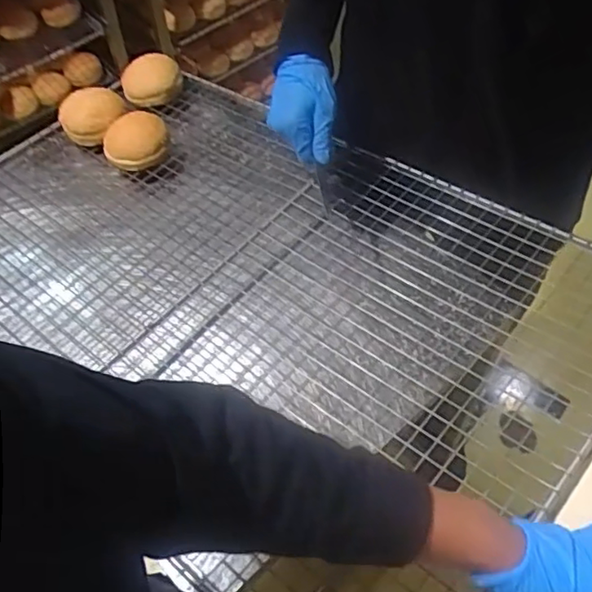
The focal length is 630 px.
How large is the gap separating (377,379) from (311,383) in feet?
0.235

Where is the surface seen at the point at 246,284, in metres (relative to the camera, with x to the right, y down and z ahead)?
(-0.061, -0.014, 0.788)

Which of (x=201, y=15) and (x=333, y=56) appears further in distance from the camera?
(x=201, y=15)

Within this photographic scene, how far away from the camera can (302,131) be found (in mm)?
755

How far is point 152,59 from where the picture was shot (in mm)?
975

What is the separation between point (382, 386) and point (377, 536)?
25.5 centimetres

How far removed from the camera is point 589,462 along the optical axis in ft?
1.859

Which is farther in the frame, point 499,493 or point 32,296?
point 32,296

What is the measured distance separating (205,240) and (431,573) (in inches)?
19.63

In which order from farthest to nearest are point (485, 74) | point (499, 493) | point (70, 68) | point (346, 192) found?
point (70, 68), point (485, 74), point (346, 192), point (499, 493)

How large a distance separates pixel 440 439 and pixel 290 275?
295 mm

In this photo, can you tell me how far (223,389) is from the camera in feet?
1.438

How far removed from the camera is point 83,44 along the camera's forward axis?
5.084ft

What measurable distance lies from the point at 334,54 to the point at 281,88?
0.294 ft

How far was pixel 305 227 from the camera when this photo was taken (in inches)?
32.37

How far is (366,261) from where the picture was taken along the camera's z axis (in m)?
0.785

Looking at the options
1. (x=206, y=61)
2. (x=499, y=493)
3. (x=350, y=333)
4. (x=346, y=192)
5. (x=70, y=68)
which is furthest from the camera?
(x=206, y=61)

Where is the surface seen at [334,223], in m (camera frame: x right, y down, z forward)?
(0.050, -0.093, 0.816)

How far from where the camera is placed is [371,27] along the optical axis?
34.17 inches

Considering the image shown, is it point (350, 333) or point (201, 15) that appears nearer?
point (350, 333)

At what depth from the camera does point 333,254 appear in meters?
0.803

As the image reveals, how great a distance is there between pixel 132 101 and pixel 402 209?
0.465 m

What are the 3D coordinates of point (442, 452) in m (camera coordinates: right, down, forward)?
(0.136, 0.146, 0.589)
